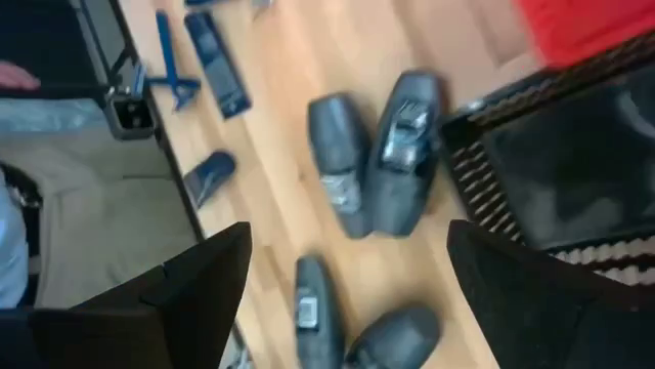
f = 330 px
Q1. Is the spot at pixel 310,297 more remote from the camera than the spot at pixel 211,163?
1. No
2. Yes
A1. 1

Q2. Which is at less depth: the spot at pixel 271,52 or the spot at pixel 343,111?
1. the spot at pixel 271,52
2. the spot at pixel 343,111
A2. 2

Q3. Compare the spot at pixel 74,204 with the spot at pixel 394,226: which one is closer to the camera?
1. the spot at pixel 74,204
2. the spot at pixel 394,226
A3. 2

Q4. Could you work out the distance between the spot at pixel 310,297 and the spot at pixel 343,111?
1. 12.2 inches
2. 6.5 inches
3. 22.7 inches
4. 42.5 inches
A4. 2

